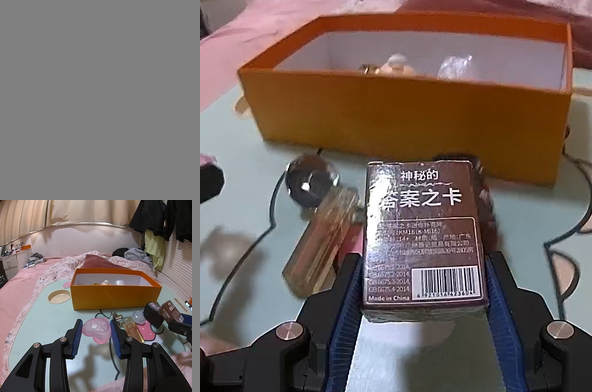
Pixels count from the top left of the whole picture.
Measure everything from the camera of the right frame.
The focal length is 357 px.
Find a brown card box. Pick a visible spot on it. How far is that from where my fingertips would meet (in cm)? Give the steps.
Where the fingertips would meet: pixel (425, 269), depth ≈ 12.9 cm
Brown card box: pixel (424, 235), depth ≈ 11.6 cm
Forward = object depth - fingertip depth = 11.6 - 12.9 = -1.3 cm
Right of the fingertips ≈ -0.1 cm
Down from the fingertips ≈ -1.5 cm
Distance = sqrt(forward^2 + right^2 + down^2) = sqrt((-1.3)^2 + (-0.1)^2 + (-1.5)^2) = 2.0 cm
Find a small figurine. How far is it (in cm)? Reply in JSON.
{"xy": [395, 65], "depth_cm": 29.4}
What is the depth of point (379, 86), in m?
0.20
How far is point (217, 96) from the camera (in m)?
0.70
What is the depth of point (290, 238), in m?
0.20
